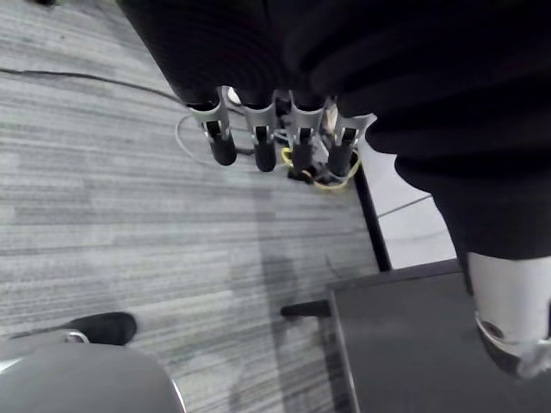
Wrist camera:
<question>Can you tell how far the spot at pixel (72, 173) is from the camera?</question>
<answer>The z-distance from the camera to the spot at pixel (72, 173) is 558 mm.</answer>
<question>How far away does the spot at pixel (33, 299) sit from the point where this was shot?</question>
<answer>Measured from the camera, the spot at pixel (33, 299) is 466 mm away.</answer>
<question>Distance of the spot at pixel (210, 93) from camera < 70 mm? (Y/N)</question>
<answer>N</answer>
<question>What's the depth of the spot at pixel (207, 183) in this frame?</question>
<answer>From the viewpoint of this photo, the spot at pixel (207, 183) is 711 mm away.</answer>
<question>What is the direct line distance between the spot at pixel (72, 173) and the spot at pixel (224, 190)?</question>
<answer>The distance separating the spot at pixel (72, 173) and the spot at pixel (224, 190) is roughly 333 mm.</answer>
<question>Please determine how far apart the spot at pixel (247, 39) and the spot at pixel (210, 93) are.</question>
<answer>Between the spot at pixel (247, 39) and the spot at pixel (210, 93), the distance is 34 mm.</answer>
